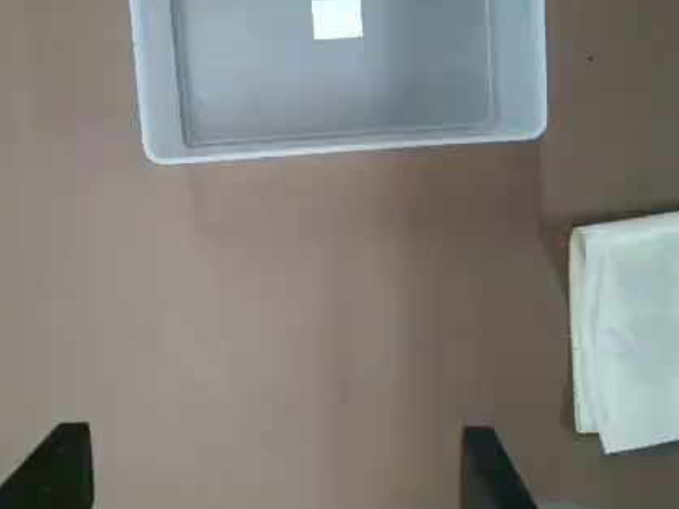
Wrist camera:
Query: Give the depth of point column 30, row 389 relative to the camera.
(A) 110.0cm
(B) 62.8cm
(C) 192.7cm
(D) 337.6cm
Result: (B)
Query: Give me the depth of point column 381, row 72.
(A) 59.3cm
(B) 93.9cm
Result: (A)
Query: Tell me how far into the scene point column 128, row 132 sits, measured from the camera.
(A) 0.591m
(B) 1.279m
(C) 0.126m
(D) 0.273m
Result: (A)
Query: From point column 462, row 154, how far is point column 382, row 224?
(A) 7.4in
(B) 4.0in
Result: (B)
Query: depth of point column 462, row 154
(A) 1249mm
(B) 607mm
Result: (B)
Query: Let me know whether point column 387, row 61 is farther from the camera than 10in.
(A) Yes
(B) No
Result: (A)
